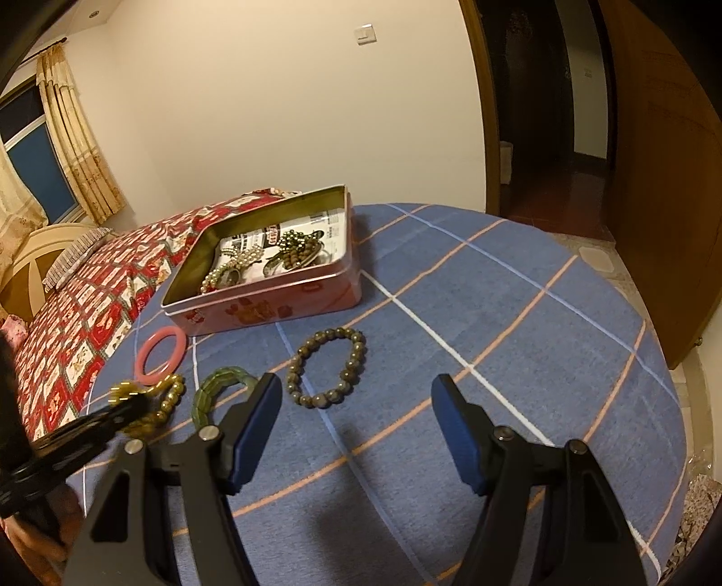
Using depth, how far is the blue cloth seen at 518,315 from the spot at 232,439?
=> Close to 7.4 in.
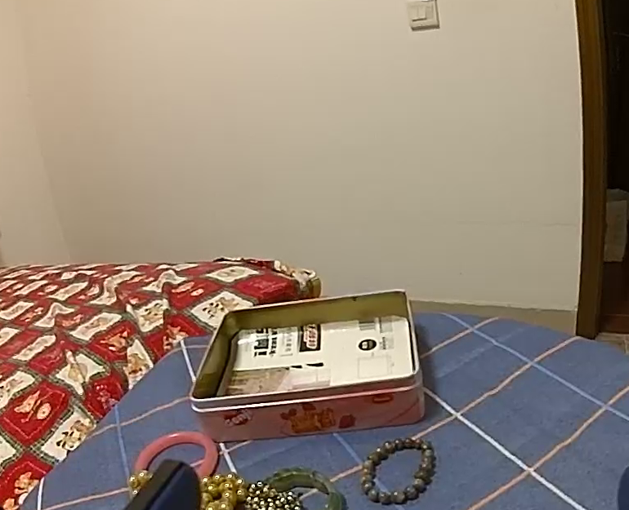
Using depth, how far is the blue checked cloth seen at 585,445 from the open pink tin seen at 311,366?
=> Close to 10.7 in.
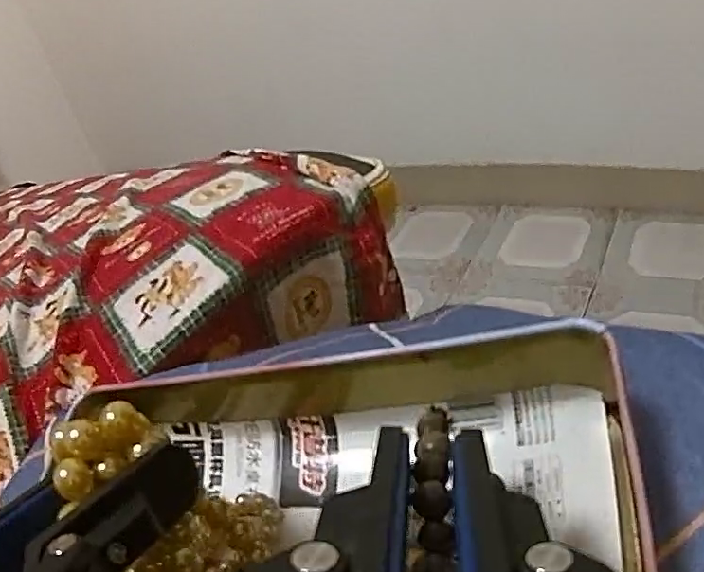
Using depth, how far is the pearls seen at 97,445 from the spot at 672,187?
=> Close to 50.5 in.
